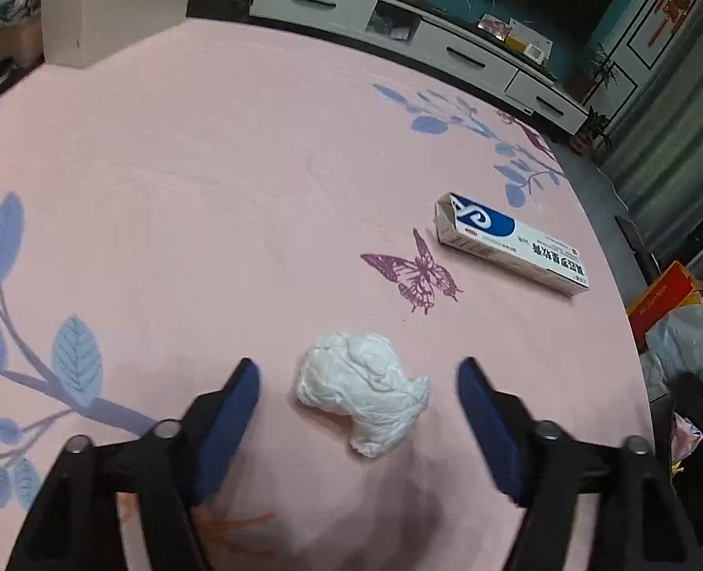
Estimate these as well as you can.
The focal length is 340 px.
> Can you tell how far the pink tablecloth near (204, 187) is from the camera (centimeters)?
18.6
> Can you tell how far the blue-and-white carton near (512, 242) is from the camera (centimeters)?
21.6
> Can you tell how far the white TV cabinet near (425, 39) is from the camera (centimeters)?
139.0
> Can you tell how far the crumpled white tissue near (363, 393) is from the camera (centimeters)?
12.8
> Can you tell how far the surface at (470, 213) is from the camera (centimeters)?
21.5
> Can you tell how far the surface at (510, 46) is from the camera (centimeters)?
146.1
